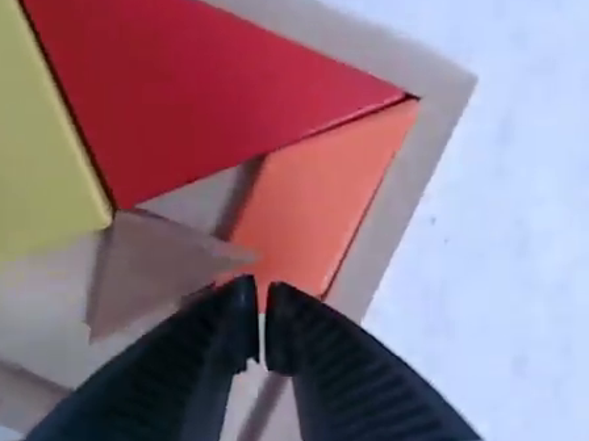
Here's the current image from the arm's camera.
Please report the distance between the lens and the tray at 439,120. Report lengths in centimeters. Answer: It's about 14 cm away.
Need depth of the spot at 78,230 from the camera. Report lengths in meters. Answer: Roughly 0.14 m from the viewpoint.
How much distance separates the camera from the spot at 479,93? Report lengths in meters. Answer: It's roughly 0.15 m from the lens.
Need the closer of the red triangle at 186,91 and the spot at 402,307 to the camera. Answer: the red triangle at 186,91
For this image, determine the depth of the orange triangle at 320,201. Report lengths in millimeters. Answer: Depth: 142 mm.
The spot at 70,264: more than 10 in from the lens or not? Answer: No.
